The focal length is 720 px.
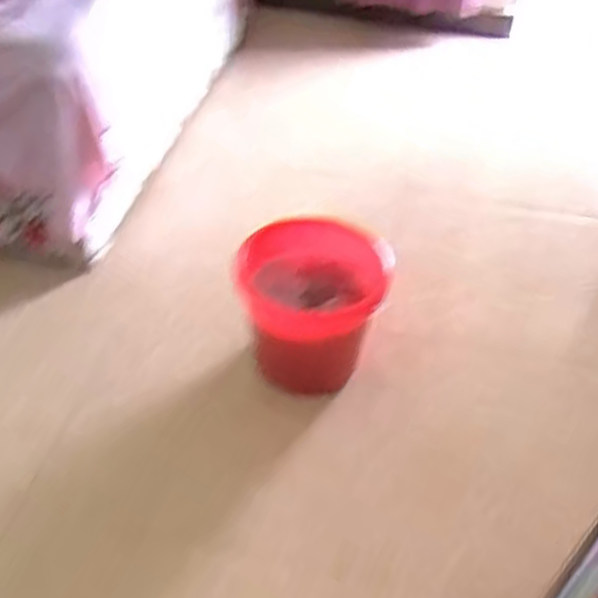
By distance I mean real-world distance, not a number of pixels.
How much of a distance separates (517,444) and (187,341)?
0.711 metres

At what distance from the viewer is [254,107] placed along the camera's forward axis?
2072mm

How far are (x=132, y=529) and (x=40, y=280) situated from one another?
70.2 centimetres

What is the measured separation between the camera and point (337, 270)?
142.9 cm

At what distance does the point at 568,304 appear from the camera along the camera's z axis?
171.5 cm

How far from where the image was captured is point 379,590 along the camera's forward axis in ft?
3.942

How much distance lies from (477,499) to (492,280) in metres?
0.578

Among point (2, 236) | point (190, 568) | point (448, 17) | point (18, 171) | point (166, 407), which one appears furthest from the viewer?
point (448, 17)

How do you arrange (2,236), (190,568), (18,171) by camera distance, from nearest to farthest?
(190,568)
(18,171)
(2,236)

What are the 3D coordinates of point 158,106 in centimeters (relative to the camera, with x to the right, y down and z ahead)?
(-39.9, -54.8, 204.0)

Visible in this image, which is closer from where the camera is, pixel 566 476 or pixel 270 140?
pixel 566 476

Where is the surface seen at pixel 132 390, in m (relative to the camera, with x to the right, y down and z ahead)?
(-0.310, 0.172, 1.341)

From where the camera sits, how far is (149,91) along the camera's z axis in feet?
6.577

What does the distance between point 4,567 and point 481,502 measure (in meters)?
0.844

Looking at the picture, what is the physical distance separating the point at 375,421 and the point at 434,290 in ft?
1.294

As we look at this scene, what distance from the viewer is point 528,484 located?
1394 mm

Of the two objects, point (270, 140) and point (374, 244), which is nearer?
point (374, 244)

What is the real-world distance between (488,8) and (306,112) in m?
0.773

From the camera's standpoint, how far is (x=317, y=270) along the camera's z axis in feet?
4.679

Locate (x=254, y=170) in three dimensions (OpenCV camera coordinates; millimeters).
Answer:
(-130, -377, 2110)

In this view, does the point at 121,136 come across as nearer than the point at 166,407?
No

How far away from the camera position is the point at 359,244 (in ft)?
4.645

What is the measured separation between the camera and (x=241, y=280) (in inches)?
53.91
